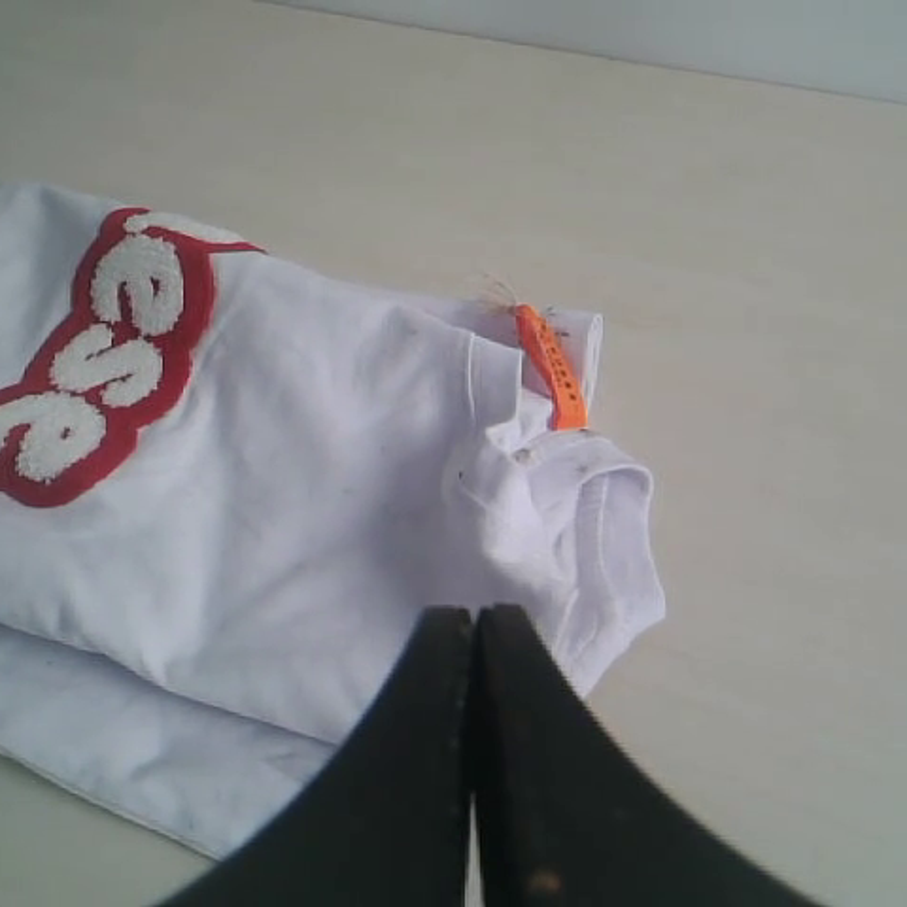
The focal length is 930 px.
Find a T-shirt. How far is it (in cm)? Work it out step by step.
Pixel: (303, 492)
Edges: (173, 838), (310, 270)
Span in pixels = √((310 - 173)² + (838 - 270)²) = 584 px
Real span ≈ 20.1 cm
Depth = focal length · real span / span in pixels = 930 · 20.1 / 584 = 32.0 cm
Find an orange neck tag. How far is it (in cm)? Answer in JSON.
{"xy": [556, 369], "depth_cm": 35.2}
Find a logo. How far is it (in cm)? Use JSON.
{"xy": [84, 361], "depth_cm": 36.4}
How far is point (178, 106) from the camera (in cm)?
53.4
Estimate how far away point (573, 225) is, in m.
0.46
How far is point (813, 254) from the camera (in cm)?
43.3
